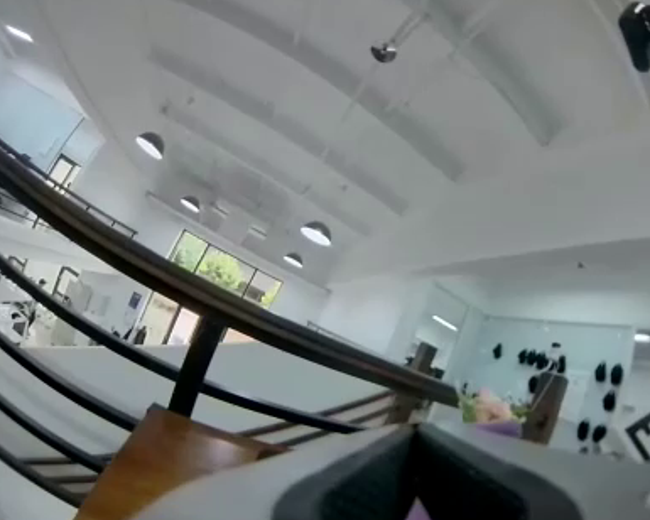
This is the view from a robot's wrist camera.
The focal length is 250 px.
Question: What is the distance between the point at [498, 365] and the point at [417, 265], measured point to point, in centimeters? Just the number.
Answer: 274

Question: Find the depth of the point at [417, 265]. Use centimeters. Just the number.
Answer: 391

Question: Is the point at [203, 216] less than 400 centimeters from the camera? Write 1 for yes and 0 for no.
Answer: 0

